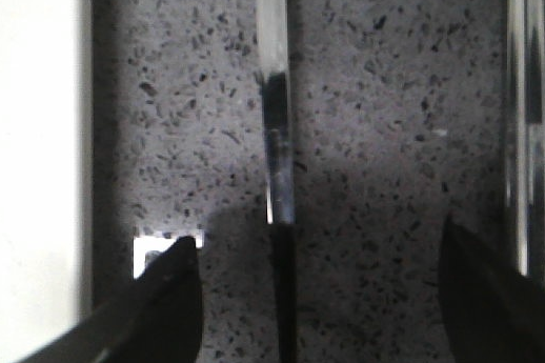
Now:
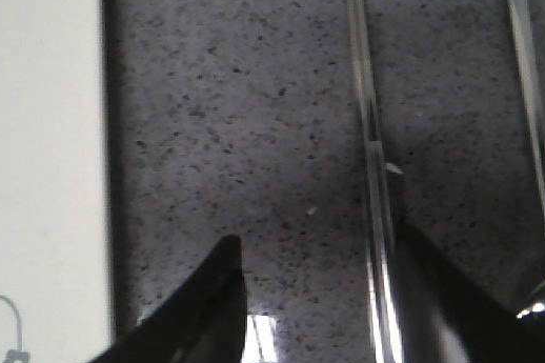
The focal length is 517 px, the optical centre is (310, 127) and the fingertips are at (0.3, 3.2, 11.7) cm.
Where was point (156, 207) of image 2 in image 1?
[166, 192]
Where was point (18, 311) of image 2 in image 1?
out of view
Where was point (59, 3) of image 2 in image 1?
out of view
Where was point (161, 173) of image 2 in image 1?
[176, 138]
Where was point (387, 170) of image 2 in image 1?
out of view
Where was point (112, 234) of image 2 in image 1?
[91, 211]
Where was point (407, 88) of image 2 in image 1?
out of view
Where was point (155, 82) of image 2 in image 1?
out of view
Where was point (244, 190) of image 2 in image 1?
[307, 181]
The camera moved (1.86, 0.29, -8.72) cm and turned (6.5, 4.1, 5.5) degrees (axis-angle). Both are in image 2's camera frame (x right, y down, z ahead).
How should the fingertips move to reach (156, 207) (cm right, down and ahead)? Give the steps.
In image 1: (166, 192)
Lens distortion: small
Without the rotation = (166, 192) rotated by (-6.5, -4.1, -5.5) degrees = (132, 271)
Shift in y = 271 - 207 = 64 px
Pixels from centre = 271 - 127 = 144 px
Depth = (focal length * move down - pixels from centre * move ahead) / shift = (517 * 0.29 - 144 * (-8.72)) / 64 = (149.93 - (-1255.68)) / 64 = 1405.61 / 64 = 22.0 cm
Right of the camera = (x - centre x) * depth / focal length = (156 - 310) * 22.0 / 517 = -6.6 cm
Down from the camera = (y - centre y) * depth / focal length = (207 - 127) * 22.0 / 517 = 3.4 cm
From the fingertips = (right, down, depth) - fingertips = (-6.6, 3.4, 22.0) - (0.3, 3.2, 11.7) = (-6.9, 0.2, 10.3) cm
If I closed now, would that point be between the fingertips? no
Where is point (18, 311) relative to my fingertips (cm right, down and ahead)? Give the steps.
In image 1: out of view, so can't triangulate
Depth ≈ 20.6 cm
Right of the camera = (x - centre x) * depth / focal length = (18 - 310) * 20.6 / 517 = -11.6 cm
Down from the camera = (y - centre y) * depth / focal length = (311 - 127) * 20.6 / 517 = 7.3 cm
From the fingertips = (right, down, depth) - fingertips = (-11.6, 7.3, 20.6) - (0.3, 3.2, 11.7) = (-11.9, 4.1, 8.9) cm
If I closed now, would that point be between the fingertips? no
